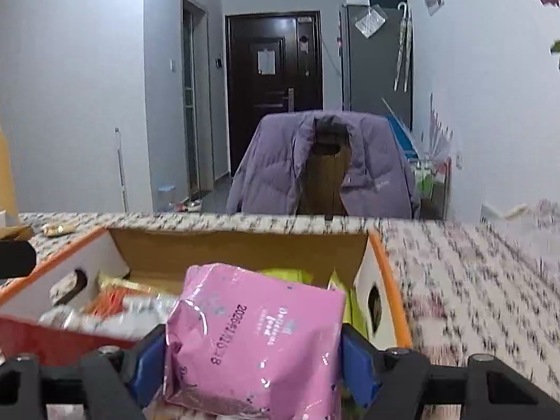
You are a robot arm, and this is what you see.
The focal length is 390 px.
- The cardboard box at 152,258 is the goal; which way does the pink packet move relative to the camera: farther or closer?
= farther
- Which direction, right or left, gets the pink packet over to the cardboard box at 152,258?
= left
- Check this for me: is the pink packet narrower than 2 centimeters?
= nope
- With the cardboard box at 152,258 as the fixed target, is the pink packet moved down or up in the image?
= up
